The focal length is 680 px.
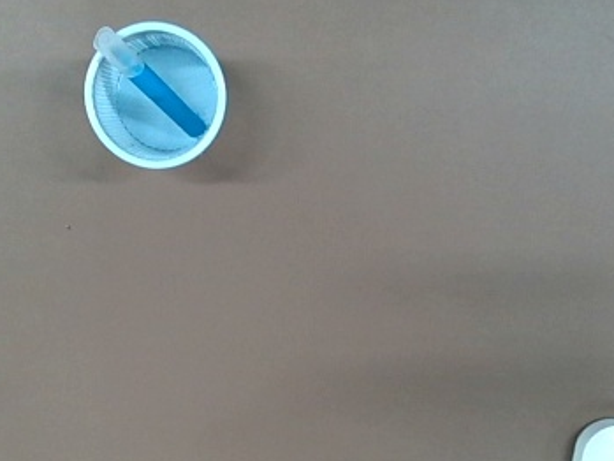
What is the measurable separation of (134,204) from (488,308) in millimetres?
307

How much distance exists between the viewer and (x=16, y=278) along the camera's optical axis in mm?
537

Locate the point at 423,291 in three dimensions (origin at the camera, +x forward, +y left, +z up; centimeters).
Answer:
(58.1, -9.6, -5.2)

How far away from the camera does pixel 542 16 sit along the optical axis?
0.557 meters

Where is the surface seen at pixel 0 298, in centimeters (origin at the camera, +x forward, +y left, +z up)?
(53.8, 25.3, -5.5)

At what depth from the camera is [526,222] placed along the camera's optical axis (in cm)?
58.2

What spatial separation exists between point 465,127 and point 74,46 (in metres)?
0.308

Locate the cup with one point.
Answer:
[199,117]

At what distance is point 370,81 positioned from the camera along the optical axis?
548 mm

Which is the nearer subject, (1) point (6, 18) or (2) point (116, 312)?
(1) point (6, 18)

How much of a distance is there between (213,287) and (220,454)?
0.502ft

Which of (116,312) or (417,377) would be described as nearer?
(116,312)

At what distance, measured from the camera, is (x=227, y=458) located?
584 millimetres

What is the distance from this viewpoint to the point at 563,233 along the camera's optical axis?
58.7cm

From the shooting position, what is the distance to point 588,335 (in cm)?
60.5

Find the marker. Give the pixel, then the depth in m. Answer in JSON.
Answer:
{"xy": [159, 92], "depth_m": 0.463}

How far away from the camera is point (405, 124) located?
557mm

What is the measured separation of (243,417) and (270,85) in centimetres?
27.8
